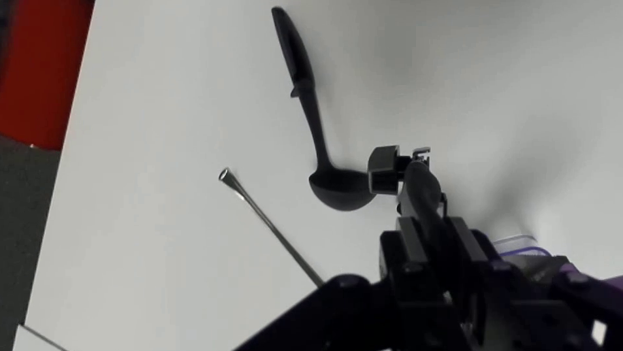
[request] the camera and the surface at (22, 291) more than 200 inches apart? (Y/N)
[reply] N
[request] Would you say the surface at (88, 45) sits under 70 inches away from the camera? (Y/N)
[reply] Y
[request] Which has the larger distance to the camera, the surface at (562, 95) or the surface at (29, 289)?
[reply] the surface at (29, 289)
[request] Need to know the nearer one: the surface at (307, 237) or the surface at (571, 60).
[reply] the surface at (571, 60)
